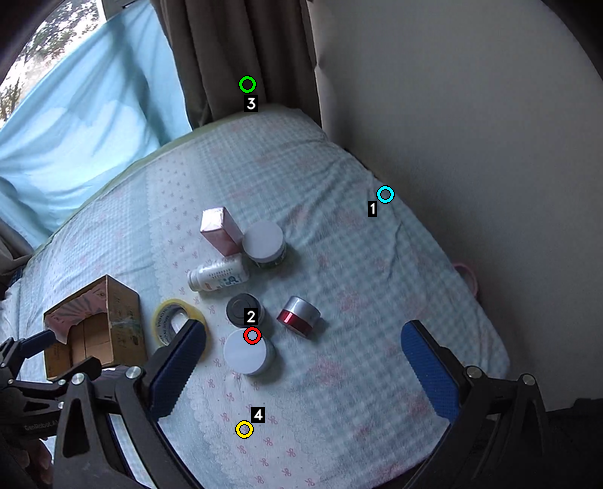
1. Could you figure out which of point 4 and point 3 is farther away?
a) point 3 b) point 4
a
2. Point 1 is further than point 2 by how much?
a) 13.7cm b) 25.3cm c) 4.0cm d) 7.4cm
a
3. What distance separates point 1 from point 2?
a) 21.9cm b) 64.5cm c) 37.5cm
c
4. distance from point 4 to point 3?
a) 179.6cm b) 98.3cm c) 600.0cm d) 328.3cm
b
